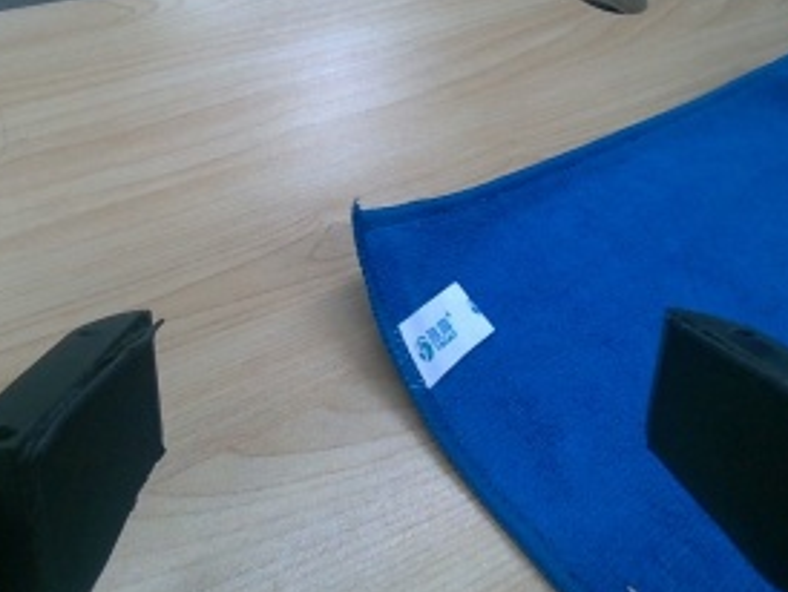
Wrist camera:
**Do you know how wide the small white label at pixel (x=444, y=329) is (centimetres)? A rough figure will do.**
Just about 2 centimetres.

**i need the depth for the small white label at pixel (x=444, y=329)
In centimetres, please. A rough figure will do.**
Approximately 20 centimetres.

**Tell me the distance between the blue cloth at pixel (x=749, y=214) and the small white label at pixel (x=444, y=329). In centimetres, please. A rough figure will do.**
roughly 16 centimetres

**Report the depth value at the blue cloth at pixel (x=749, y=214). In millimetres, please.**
It's about 261 millimetres away.

